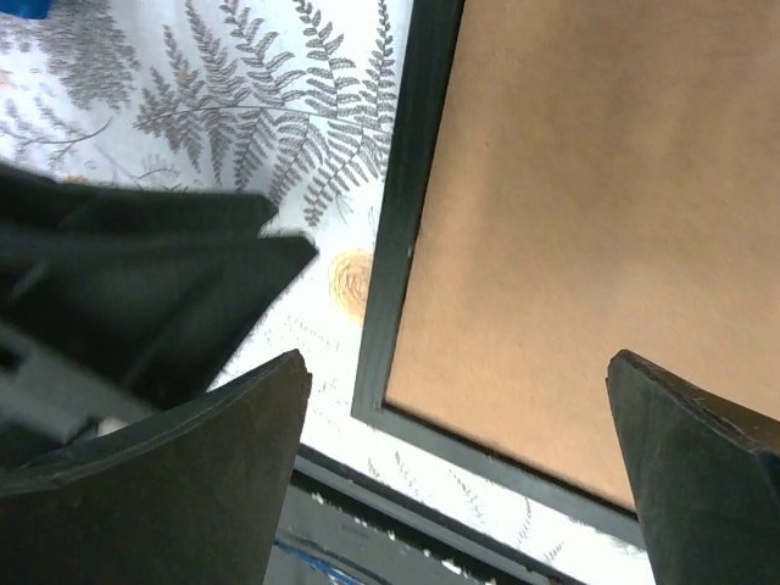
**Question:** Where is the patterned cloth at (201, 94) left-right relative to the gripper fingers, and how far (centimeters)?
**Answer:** Something like 11.3 cm left.

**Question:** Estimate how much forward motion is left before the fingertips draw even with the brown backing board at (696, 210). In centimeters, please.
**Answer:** About 4.8 cm.

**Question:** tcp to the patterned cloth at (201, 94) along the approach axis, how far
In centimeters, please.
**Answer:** 13.5 cm or so.

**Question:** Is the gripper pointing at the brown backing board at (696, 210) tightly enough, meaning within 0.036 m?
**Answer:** No.

